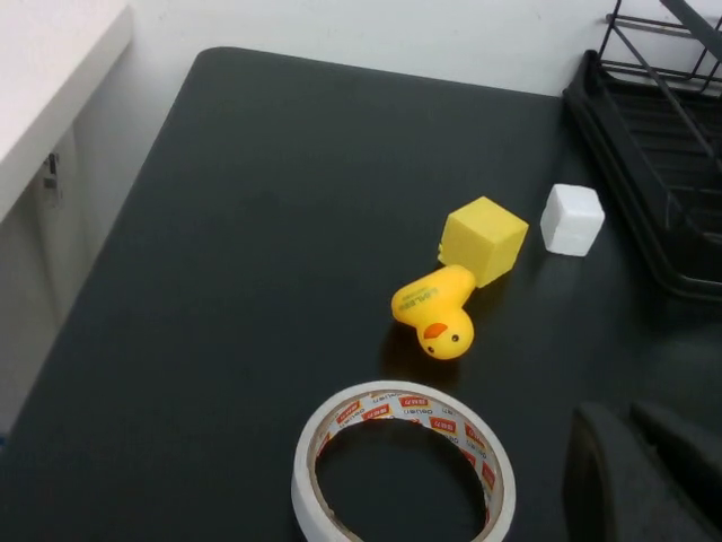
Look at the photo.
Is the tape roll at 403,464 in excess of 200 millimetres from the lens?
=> Yep.
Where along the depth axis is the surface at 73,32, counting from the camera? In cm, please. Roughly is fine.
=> Somewhere near 61 centimetres.
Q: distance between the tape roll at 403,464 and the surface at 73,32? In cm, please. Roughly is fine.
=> Estimated: 50 centimetres.
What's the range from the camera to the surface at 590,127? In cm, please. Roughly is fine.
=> I'd estimate 60 centimetres.
